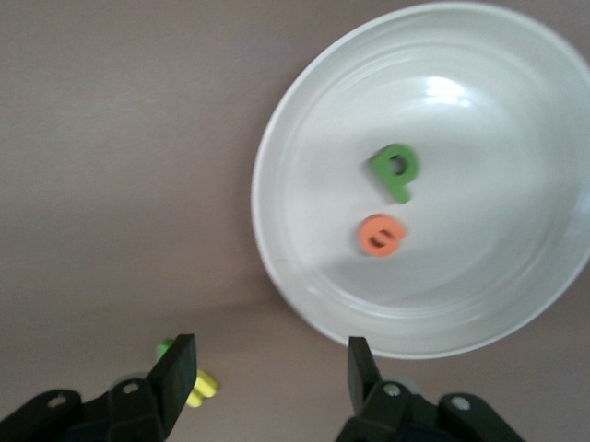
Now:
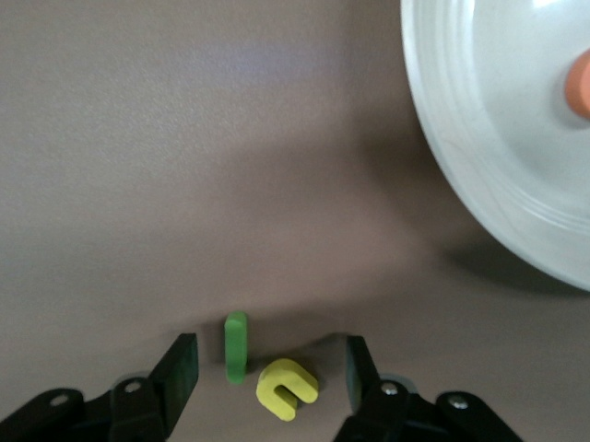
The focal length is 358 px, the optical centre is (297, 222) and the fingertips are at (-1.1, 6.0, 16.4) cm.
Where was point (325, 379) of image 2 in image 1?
[221, 383]
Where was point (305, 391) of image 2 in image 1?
[207, 390]
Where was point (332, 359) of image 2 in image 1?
[224, 370]
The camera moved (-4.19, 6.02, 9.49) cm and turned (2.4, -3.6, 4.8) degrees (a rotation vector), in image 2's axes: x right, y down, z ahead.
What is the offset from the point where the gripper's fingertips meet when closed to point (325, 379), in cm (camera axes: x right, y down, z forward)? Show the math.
Match in image 1: (221, 383)
Lens distortion: small
With the camera's turn undone = (221, 383) rotated by (-2.4, 3.6, -4.8) degrees = (257, 405)
Disparity in x = 257 - 325 = -68 px
Pixels from centre = 257 - 297 = -40 px
Depth = (focal length × move right - pixels from centre × move ahead) / disparity = (358 × (-4.19) - (-40) × 9.49) / (-68) = (-1500.02 - (-379.6)) / (-68) = -1120.42 / (-68) = 16.5 cm
Right of the camera = (x - centre x) × depth / focal length = (325 - 297) × 16.5 / 358 = 1.3 cm
Down from the camera = (y - centre y) × depth / focal length = (379 - 222) × 16.5 / 358 = 7.2 cm
Offset = (right, down, depth) - fingertips = (1.3, 7.2, 16.5) - (-1.1, 6.0, 16.4) = (2.4, 1.2, 0.1) cm
If I closed now, would that point be between the fingertips? maybe
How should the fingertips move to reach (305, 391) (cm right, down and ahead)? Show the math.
Match in image 1: (207, 390)
Lens distortion: small
With the camera's turn undone = (207, 390) rotated by (-2.4, 3.6, -4.8) degrees = (244, 413)
Disparity in x = 244 - 305 = -61 px
Pixels from centre = 244 - 297 = -53 px
Depth = (focal length × move right - pixels from centre × move ahead) / disparity = (358 × (-4.19) - (-53) × 9.49) / (-61) = (-1500.02 - (-502.97)) / (-61) = -997.05 / (-61) = 16.3 cm
Right of the camera = (x - centre x) × depth / focal length = (305 - 297) × 16.3 / 358 = 0.4 cm
Down from the camera = (y - centre y) × depth / focal length = (391 - 222) × 16.3 / 358 = 7.7 cm
Offset = (right, down, depth) - fingertips = (0.4, 7.7, 16.3) - (-1.1, 6.0, 16.4) = (1.5, 1.7, -0.1) cm
If I closed now, would that point be between the fingertips? no
